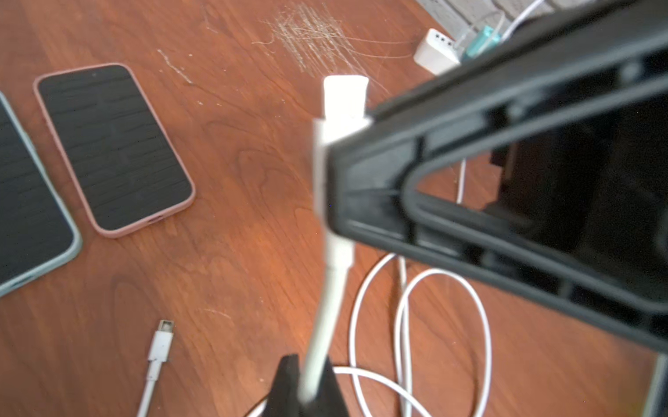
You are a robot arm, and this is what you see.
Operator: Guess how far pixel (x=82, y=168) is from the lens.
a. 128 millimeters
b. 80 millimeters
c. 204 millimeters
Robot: c. 204 millimeters
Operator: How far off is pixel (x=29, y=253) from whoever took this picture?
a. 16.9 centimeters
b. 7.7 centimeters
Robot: a. 16.9 centimeters
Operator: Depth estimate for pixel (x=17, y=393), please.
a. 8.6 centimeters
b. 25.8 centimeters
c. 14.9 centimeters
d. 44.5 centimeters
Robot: c. 14.9 centimeters
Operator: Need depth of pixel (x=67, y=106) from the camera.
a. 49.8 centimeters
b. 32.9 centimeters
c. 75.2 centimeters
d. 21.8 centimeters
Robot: d. 21.8 centimeters
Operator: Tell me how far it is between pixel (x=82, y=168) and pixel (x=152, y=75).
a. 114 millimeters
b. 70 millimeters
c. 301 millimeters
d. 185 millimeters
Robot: a. 114 millimeters
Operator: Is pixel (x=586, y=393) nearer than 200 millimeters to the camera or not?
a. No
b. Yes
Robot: a. No
